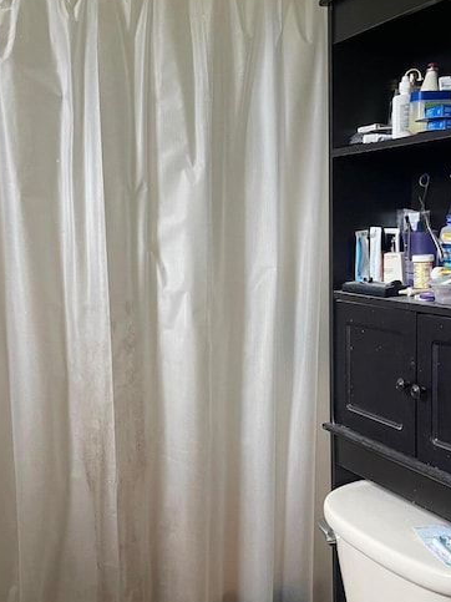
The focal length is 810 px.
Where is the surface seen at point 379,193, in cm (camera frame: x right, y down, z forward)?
(33, -23, 179)

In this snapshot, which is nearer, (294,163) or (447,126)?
(447,126)

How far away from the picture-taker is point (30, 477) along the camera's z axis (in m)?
1.75

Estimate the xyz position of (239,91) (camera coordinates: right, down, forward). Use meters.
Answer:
(0.03, -0.46, 1.84)

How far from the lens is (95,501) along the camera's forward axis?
1.81m

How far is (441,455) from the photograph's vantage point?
1.44m

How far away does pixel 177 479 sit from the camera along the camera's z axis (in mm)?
1876

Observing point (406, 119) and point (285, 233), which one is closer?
point (406, 119)

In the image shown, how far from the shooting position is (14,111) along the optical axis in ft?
5.43

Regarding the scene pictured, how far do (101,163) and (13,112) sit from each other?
21 cm

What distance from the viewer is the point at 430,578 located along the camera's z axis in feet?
4.38

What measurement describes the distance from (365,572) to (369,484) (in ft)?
0.75

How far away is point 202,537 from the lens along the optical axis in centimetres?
191

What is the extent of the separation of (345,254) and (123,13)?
0.69m

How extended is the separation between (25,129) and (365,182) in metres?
0.72

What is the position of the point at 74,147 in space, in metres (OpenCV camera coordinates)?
(-0.32, -0.32, 1.71)

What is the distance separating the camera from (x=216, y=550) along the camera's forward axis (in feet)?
6.41

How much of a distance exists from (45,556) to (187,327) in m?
0.62

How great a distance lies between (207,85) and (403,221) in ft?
1.68

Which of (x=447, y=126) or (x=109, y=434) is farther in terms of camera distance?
(x=109, y=434)

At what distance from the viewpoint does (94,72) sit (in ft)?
5.63
